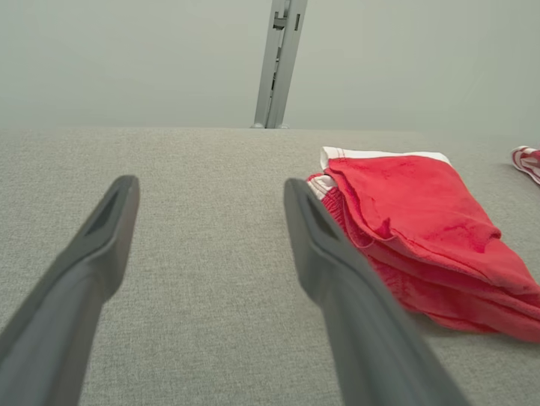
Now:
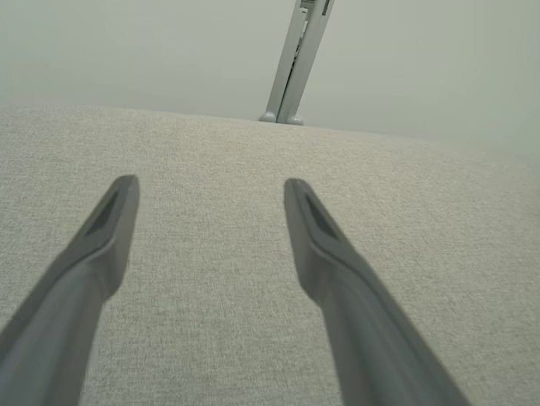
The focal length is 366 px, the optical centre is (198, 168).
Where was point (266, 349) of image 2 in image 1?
[232, 292]
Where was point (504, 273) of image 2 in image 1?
hidden
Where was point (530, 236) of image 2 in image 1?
[479, 200]
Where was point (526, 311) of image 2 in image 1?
hidden
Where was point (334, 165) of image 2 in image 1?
[302, 156]
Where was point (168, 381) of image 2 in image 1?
[153, 317]
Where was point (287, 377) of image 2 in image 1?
[249, 311]
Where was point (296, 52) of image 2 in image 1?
[275, 66]
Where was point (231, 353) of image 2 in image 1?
[203, 296]
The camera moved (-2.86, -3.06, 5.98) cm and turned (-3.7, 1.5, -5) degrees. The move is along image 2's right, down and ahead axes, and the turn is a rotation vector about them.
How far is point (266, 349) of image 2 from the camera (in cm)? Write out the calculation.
In image 1: (232, 292)
Lens distortion: small
Corrected for the turn = (232, 292) rotated by (3.7, -1.5, 5) degrees = (212, 268)
Shift in y = 268 - 349 = -81 px
Pixels from centre = 268 - 168 = 100 px
Depth = (focal length * move down - pixels from centre * move ahead) / shift = (366 * (-3.06) - 100 * 5.98) / (-81) = (-1119.96 - 598) / (-81) = -1717.96 / (-81) = 21.2 cm
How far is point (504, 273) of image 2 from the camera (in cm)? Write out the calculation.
In image 1: hidden, so can't triangulate
Depth: about 29.2 cm
